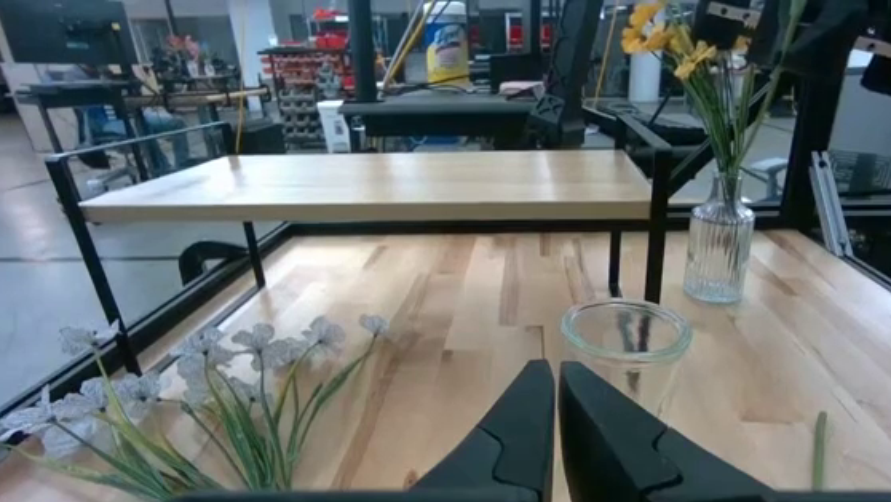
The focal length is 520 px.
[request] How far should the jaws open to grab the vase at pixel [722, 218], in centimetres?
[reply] 5.9 centimetres
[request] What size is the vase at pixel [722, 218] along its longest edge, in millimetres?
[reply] 128 millimetres
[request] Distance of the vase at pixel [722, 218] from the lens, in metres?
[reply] 0.518 metres
